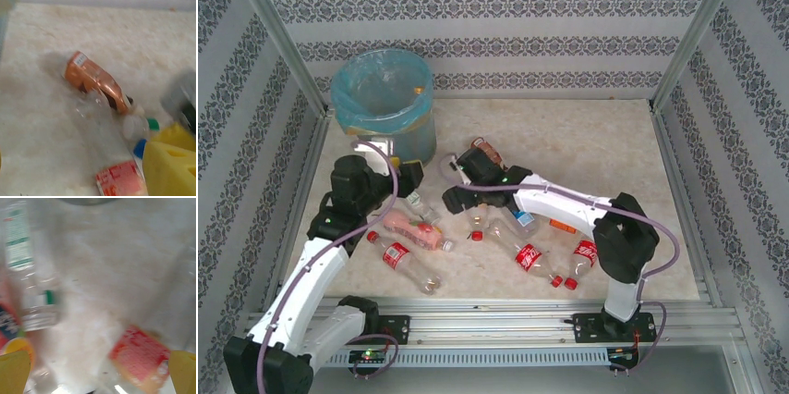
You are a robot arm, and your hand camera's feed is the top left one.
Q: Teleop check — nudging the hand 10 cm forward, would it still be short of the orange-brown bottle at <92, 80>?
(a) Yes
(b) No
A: (a)
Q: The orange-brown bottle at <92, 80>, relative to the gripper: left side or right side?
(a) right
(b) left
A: (a)
